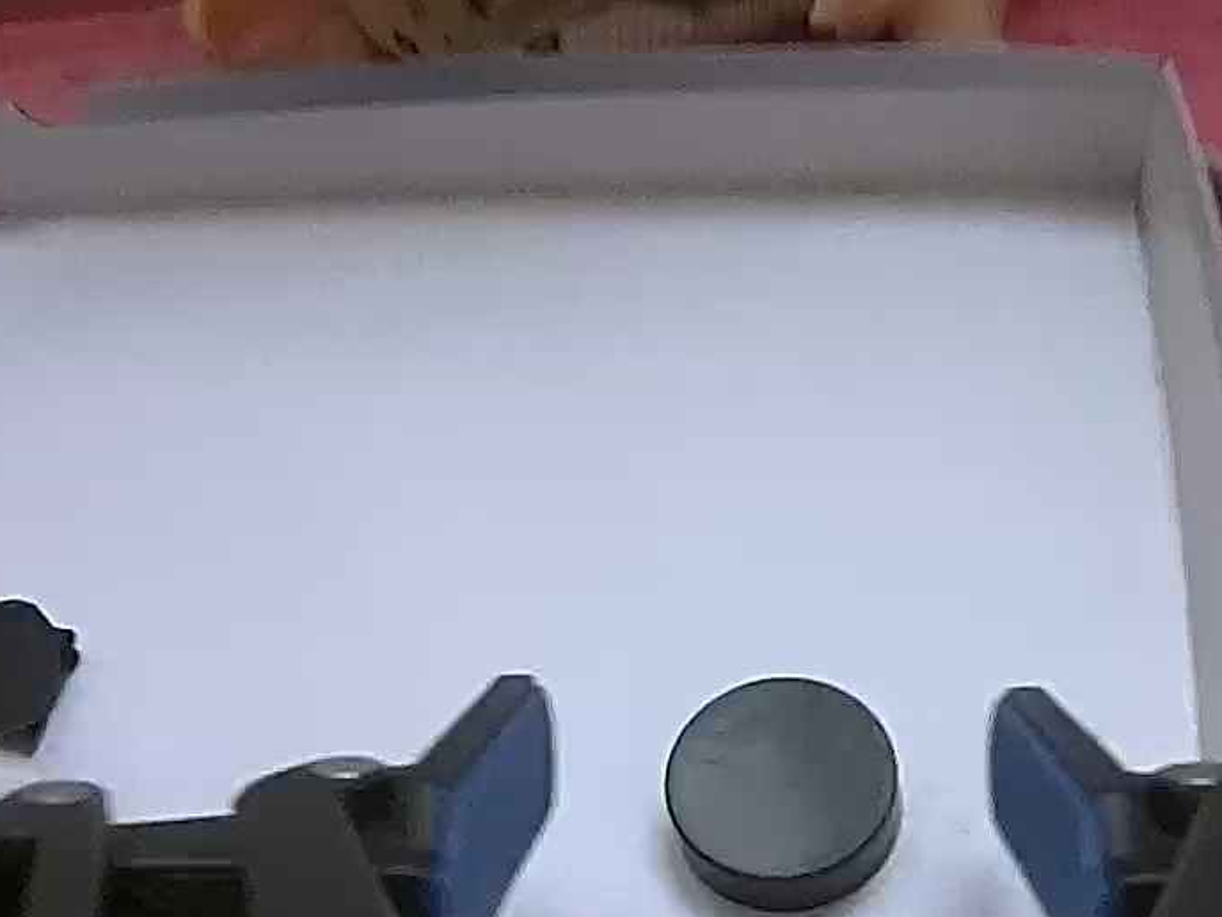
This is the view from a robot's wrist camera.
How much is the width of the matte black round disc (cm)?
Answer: 3.4 cm.
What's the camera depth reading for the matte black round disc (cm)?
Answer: 18.1 cm.
